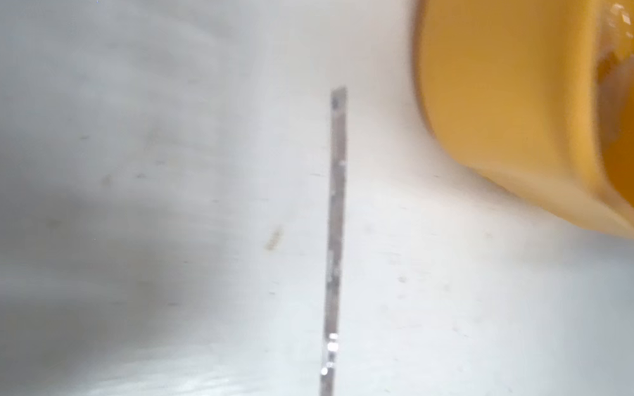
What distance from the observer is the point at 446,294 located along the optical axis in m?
0.203

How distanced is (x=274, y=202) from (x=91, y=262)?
0.053 metres

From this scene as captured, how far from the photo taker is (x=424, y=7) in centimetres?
16.8

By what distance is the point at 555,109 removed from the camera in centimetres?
12.2

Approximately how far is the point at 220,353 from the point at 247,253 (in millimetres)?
29

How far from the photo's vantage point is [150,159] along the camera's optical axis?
0.108 m

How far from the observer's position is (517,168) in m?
0.149

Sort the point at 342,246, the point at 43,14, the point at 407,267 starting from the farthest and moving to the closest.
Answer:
the point at 407,267, the point at 342,246, the point at 43,14

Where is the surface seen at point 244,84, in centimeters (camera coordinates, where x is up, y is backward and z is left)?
(2.9, -12.4, 2.0)

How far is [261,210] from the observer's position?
0.428 feet

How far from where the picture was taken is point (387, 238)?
0.170m

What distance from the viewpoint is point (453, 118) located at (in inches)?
6.05

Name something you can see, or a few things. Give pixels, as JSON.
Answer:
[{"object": "ruler", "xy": [332, 268]}]

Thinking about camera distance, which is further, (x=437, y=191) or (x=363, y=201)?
(x=437, y=191)

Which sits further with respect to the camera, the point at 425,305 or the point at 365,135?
the point at 425,305

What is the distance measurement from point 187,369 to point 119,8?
87mm

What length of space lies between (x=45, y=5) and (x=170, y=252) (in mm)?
57

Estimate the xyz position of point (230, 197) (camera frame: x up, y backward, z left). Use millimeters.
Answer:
(0, -123, 25)
